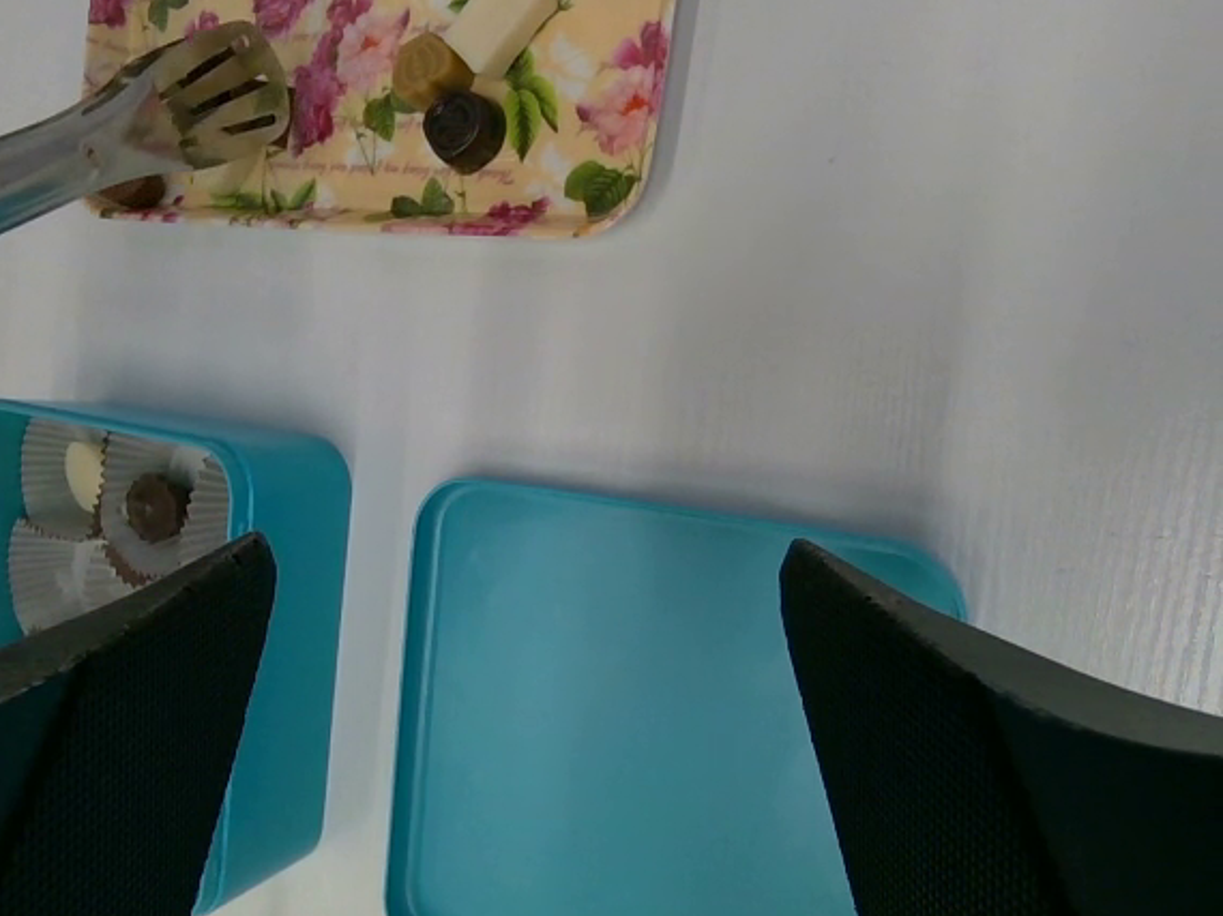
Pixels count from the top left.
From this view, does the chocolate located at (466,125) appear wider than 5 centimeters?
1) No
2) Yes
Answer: 1) No
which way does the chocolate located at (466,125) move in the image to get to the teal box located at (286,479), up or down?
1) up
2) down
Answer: 2) down
